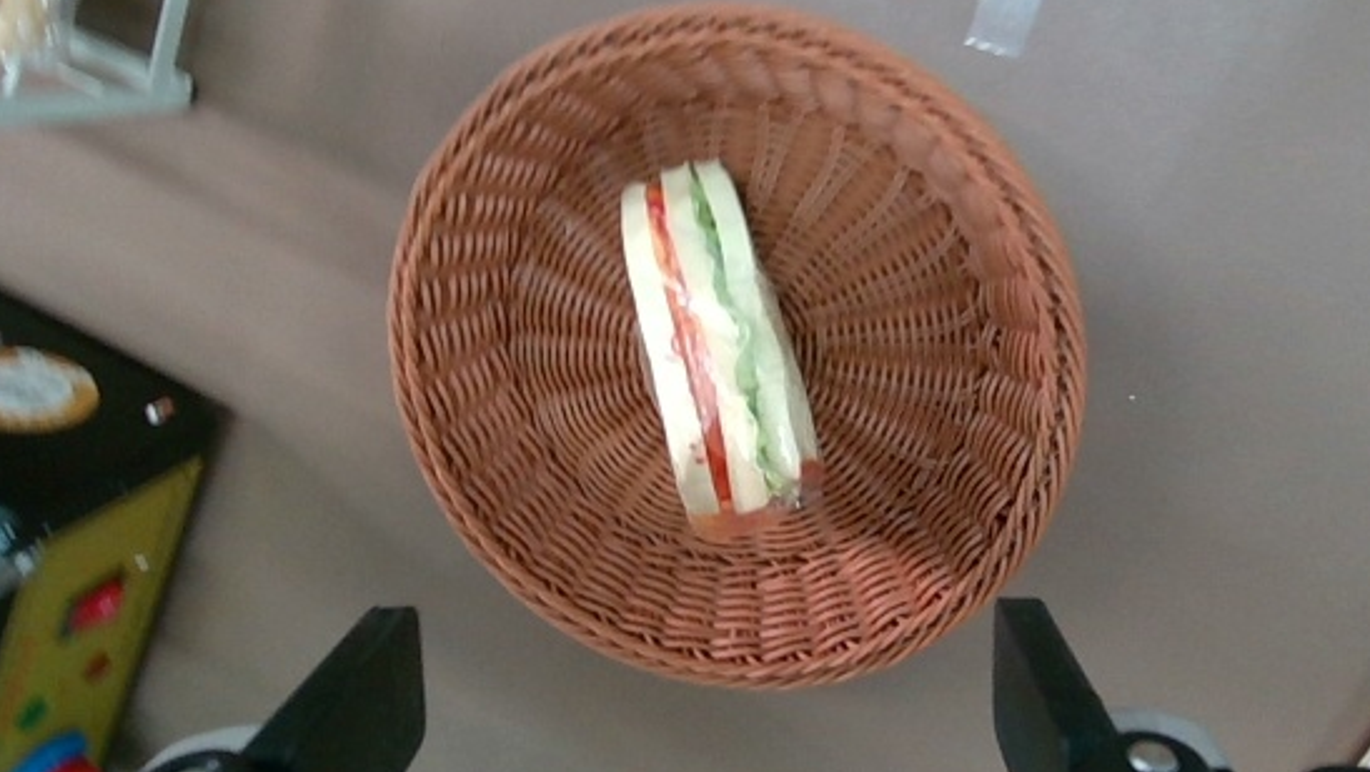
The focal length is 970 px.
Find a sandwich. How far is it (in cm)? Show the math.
Location: (712, 347)
Edge pixels: (647, 360), (783, 326)
Size in pixels = sqrt((783 - 647)^2 + (360 - 326)^2) = 140 px
Physical size: about 5.3 cm
Depth = focal length * physical size / size in pixels = 970 * 5.3 / 140 = 36.7 cm
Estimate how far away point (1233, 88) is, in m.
0.40
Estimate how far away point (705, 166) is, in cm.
40.8
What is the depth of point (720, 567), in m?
0.47
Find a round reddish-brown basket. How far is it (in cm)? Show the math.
Location: (940, 399)
Edge pixels: (389, 347), (1083, 347)
Size in pixels = 1083 - 389 = 694 px
Physical size: about 29.3 cm
Depth = focal length * physical size / size in pixels = 970 * 29.3 / 694 = 41.0 cm
